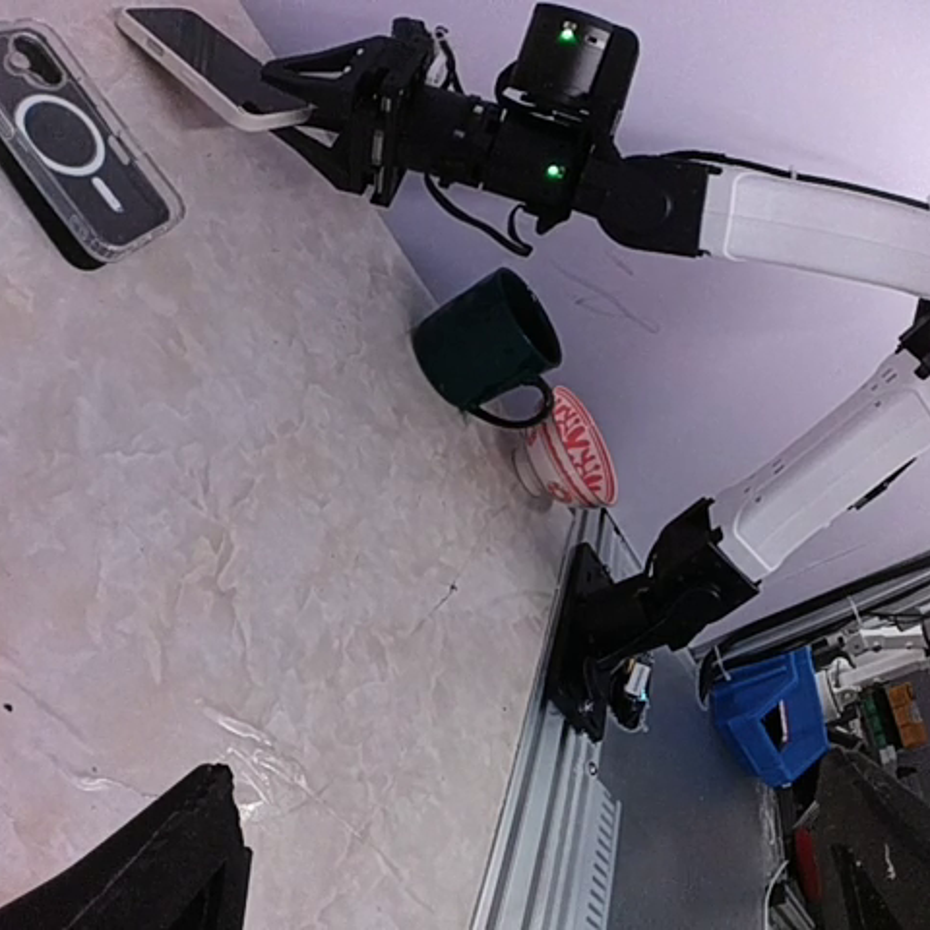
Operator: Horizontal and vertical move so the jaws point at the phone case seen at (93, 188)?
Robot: 20.1 cm left, then 9.0 cm up
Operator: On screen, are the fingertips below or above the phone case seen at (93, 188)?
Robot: below
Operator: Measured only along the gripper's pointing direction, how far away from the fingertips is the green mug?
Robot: 42.6 cm
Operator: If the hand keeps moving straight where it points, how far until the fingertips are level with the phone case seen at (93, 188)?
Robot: 23.1 cm
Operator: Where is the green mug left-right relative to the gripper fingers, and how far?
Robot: 2.1 cm left
